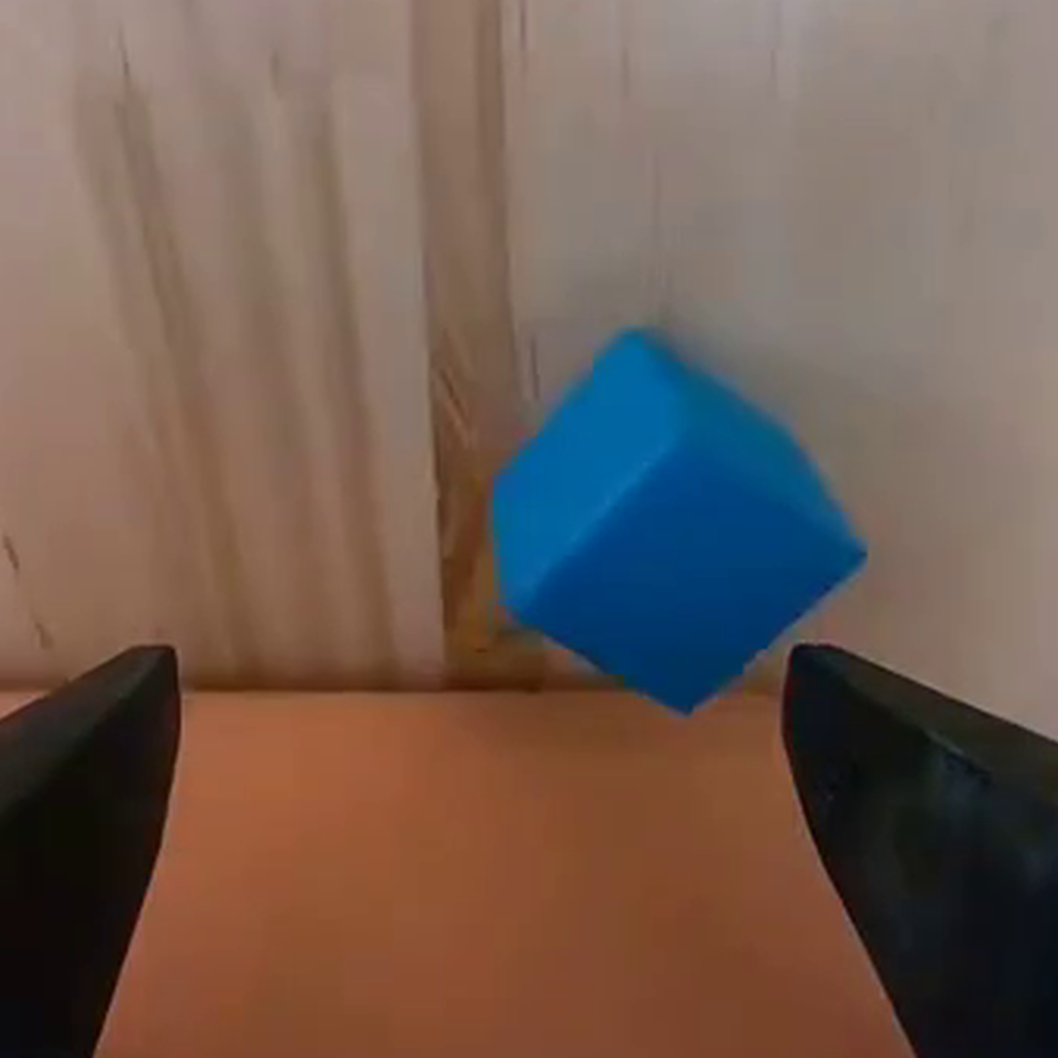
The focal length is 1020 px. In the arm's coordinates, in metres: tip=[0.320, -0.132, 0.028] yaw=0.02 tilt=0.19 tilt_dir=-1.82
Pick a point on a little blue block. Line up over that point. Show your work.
Little blue block: pixel (672, 525)
Where the gripper would land: (489, 591)
Gap right in the picture ~ 0.019 m
Gap up in the picture ~ 0.016 m
Picture right, in the arm's axes = (cos(yaw), sin(yaw)) = (cos(0.02), sin(0.02)) = (1.000, 0.020)
Picture up, in the arm's axes = (-sin(yaw), cos(yaw)) = (-0.020, 1.000)
Move = gap right * picture right + gap up * picture up = 0.019 * (1.000, 0.020) + 0.016 * (-0.020, 1.000) = (0.019, 0.016) m
Goal = tip + move = (0.320, -0.132) + (0.019, 0.016) = (0.339, -0.116) m
Length of the move = sqrt(0.019**2 + 0.016**2) = 0.025 m
Already lined up (within 0.02 m)? 0.025 >= 0.02, so no
